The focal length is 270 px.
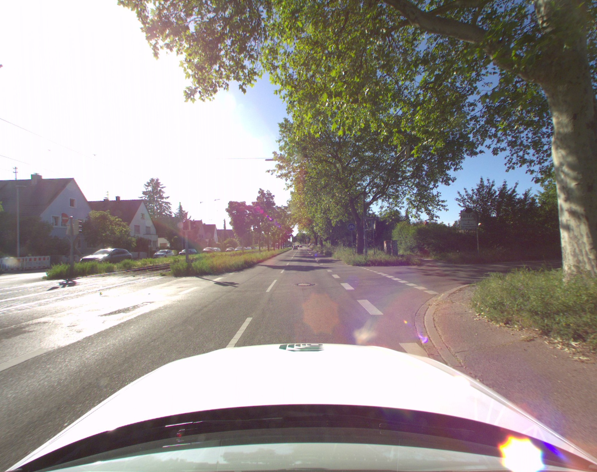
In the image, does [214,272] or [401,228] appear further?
[401,228]

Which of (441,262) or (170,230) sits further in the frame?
(170,230)

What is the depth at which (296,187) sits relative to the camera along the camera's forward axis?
17136 mm

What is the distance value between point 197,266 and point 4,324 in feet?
30.8

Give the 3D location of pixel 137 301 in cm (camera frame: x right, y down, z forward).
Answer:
(-443, 179, 728)

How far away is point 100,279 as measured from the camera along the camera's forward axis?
12.8m

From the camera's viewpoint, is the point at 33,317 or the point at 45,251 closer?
the point at 33,317

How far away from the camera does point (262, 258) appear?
27.9m

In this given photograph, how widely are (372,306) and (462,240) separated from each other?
15104 millimetres

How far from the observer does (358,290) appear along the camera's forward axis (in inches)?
319

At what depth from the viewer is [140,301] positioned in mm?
7324

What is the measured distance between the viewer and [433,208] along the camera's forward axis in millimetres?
21950

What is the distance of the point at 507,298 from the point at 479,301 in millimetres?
960

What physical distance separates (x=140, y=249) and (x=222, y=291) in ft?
132

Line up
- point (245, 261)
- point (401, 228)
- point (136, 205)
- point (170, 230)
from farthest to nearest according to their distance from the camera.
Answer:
1. point (170, 230)
2. point (136, 205)
3. point (401, 228)
4. point (245, 261)

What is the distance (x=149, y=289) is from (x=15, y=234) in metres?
34.3

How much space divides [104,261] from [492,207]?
2876cm

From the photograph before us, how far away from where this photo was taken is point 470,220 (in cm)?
1904

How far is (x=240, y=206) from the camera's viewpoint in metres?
24.7

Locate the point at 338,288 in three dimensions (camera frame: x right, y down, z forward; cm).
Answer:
(132, 172, 888)

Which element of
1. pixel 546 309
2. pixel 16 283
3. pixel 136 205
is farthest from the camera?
pixel 136 205

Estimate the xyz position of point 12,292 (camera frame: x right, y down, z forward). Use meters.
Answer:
(-10.01, 1.95, 9.26)

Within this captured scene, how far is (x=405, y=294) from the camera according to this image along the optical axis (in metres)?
7.44
